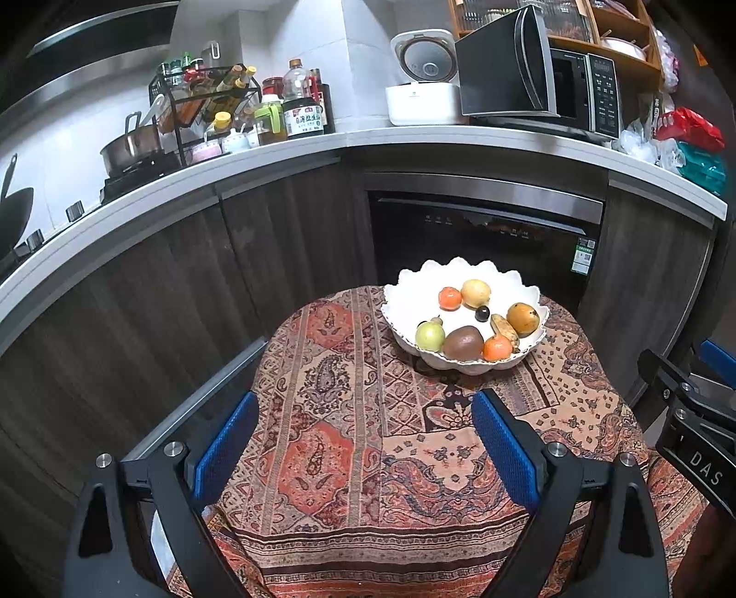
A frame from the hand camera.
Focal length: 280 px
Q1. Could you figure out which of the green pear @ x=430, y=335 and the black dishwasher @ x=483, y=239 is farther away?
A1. The black dishwasher

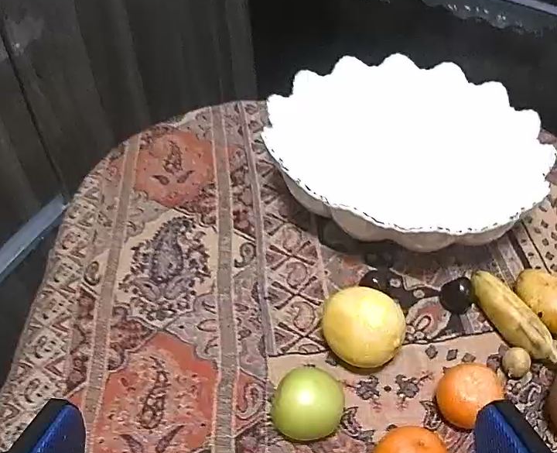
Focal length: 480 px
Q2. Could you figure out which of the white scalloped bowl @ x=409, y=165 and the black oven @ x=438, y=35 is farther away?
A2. The black oven

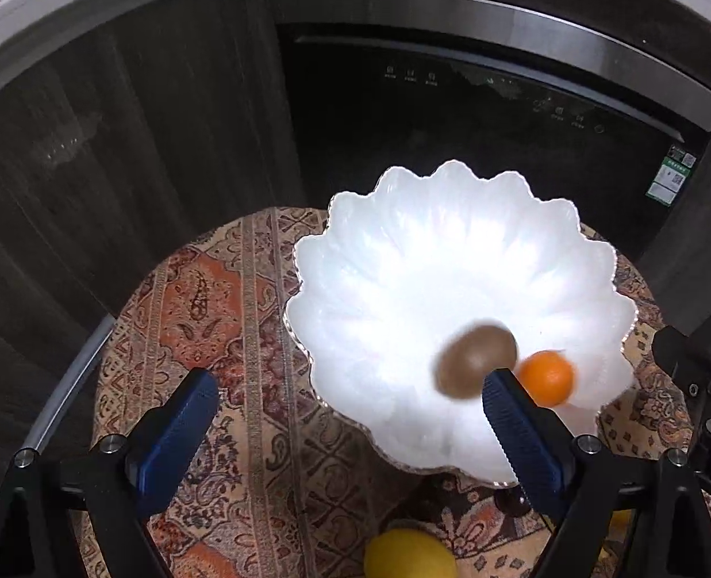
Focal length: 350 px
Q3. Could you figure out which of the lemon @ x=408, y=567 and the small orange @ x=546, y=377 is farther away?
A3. The small orange

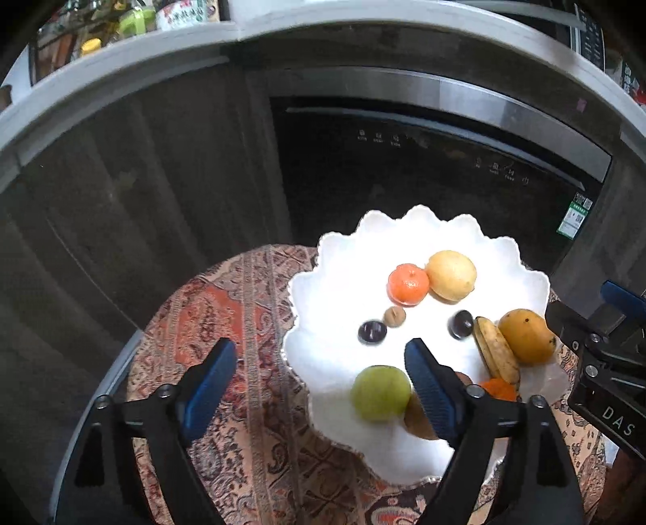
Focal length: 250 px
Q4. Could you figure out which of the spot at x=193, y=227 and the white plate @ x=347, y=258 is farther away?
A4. The spot at x=193, y=227

